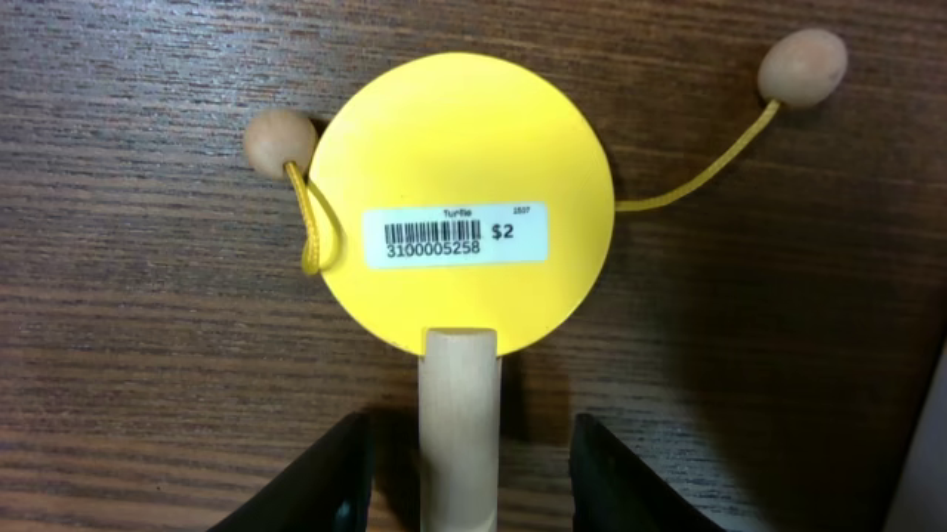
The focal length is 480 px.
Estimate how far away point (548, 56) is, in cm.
8.1
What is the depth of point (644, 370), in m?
0.097
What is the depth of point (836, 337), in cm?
9.6
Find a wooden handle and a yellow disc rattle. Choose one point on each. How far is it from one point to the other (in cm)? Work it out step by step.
Wooden handle: at (459, 367), depth ≈ 7.9 cm
Yellow disc rattle: at (459, 206), depth ≈ 7.7 cm
Gap in the image plane ≈ 2.6 cm
Depth gap = 7.9 − 7.7 = 0.2 cm
Straight-line distance = √(gap in the image plane² + depth gap²) = √(2.6² + 0.2²) = 2.6 cm
